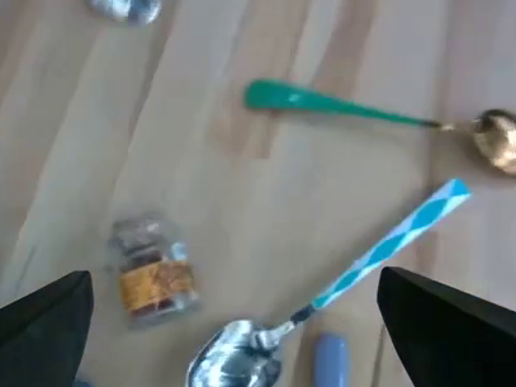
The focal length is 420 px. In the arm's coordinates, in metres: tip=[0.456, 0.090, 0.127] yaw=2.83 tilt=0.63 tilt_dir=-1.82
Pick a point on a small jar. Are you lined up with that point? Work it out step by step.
Small jar: at (156, 283)
Spot straight below the gripper: (237, 317)
Offset right in the picture ≈ -0.045 m
Offset up in the picture ≈ 0.018 m
Picture right, in the arm's axes = (cos(yaw), sin(yaw)) = (cos(2.83), sin(2.83)) = (-0.952, 0.307)
Picture up, in the arm's axes = (-sin(yaw), cos(yaw)) = (-0.307, -0.952)
Move = offset right × picture right + offset up × picture up = -0.045 × (-0.952, 0.307) + 0.018 × (-0.307, -0.952) = (0.037, -0.031) m
Target = tip + move = (0.456, 0.090) + (0.037, -0.031) = (0.493, 0.059) m
Distance to move = √(0.037² + (-0.031)²) = 0.048 m
Lined up (within 0.02 m)? 0.048 ≥ 0.02, so no
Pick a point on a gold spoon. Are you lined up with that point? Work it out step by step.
Gold spoon: at (506, 137)
Spot straight below the gripper: (237, 317)
Offset right in the picture ≈ 0.165 m
Offset up in the picture ≈ 0.106 m
Picture right, in the arm's axes = (cos(yaw), sin(yaw)) = (cos(2.83), sin(2.83)) = (-0.952, 0.307)
Picture up, in the arm's axes = (-sin(yaw), cos(yaw)) = (-0.307, -0.952)
Move = offset right × picture right + offset up × picture up = 0.165 × (-0.952, 0.307) + 0.106 × (-0.307, -0.952) = (-0.190, -0.050) m
Target = tip + move = (0.456, 0.090) + (-0.190, -0.050) = (0.266, 0.040) m
Distance to move = √((-0.190)² + (-0.050)²) = 0.196 m
Lined up (within 0.02 m)? 0.196 ≥ 0.02, so no
